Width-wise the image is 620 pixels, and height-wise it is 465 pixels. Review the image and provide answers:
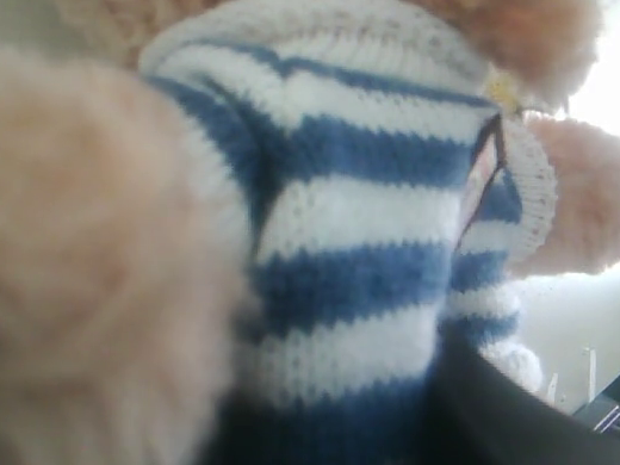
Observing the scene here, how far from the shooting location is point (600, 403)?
622 millimetres

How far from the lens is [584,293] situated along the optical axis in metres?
0.587

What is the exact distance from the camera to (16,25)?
0.165 meters

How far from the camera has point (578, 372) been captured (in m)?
0.573

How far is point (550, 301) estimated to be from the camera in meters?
0.514

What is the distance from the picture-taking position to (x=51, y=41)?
17.2cm

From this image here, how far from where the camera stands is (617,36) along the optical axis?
2.154 feet

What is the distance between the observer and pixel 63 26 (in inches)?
6.82

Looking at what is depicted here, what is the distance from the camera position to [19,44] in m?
0.166
